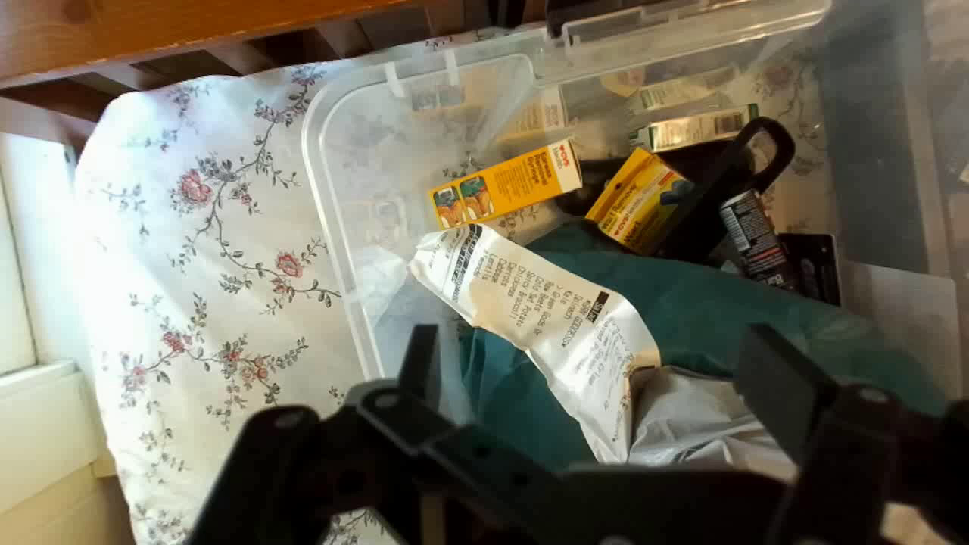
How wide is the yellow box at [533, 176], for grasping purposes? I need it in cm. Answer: About 4.2 centimetres across.
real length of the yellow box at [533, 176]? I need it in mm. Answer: I make the yellow box at [533, 176] about 132 millimetres.
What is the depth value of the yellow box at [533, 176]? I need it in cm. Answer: About 47.6 centimetres.
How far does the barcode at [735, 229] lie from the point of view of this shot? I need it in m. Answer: About 0.479 metres from the camera.
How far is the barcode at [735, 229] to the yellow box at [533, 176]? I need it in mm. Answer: Roughly 180 millimetres.
